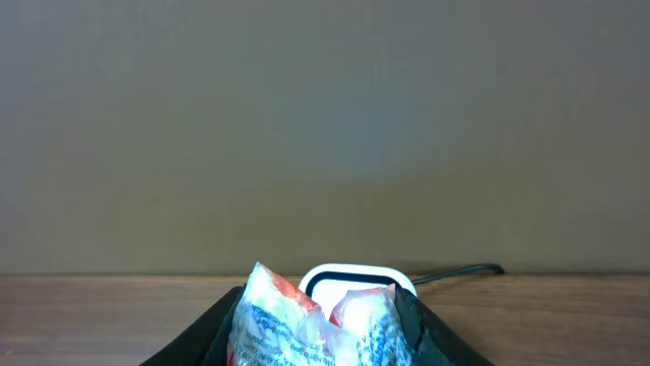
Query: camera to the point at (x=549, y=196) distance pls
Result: From the lens, the point at (x=549, y=196) is about 9.7 in away.
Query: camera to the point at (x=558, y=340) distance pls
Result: From the lens, the point at (x=558, y=340) is about 10.1 in away.
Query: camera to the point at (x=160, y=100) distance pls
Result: From the lens, the point at (x=160, y=100) is about 10.3 in away.
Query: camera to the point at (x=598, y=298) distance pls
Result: From the lens, the point at (x=598, y=298) is about 10.8 in away.
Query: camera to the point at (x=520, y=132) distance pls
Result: From the lens, the point at (x=520, y=132) is about 8.8 in away.
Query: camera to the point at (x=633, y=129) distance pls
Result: From the lens, the point at (x=633, y=129) is about 8.1 in away.
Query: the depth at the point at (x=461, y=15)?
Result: From the lens, the point at (x=461, y=15) is about 7.4 in away.
